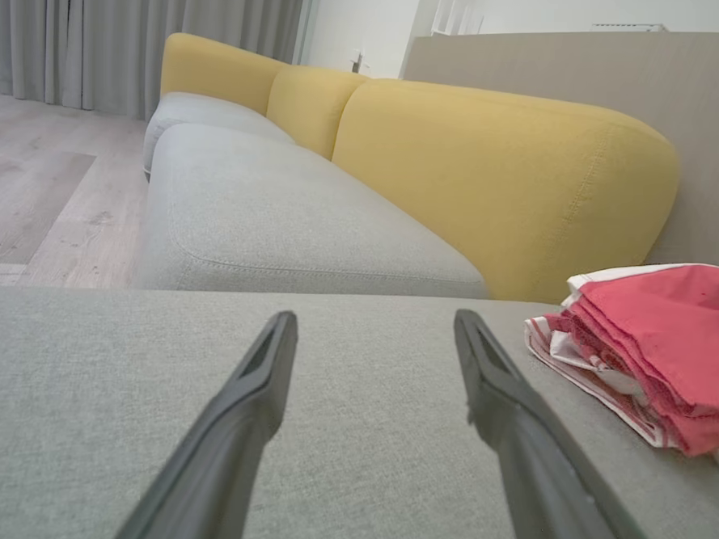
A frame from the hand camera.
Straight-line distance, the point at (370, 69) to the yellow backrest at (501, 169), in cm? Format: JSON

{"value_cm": 149.8}

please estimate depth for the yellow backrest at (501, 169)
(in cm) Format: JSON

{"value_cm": 79.2}

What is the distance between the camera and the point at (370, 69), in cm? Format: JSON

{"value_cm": 203.6}

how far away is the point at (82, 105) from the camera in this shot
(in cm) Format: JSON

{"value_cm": 286.9}

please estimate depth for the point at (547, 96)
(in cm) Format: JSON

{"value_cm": 109.1}

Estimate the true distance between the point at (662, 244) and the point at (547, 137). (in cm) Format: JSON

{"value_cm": 35.3}

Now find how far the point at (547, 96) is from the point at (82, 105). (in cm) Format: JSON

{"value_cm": 312.6}

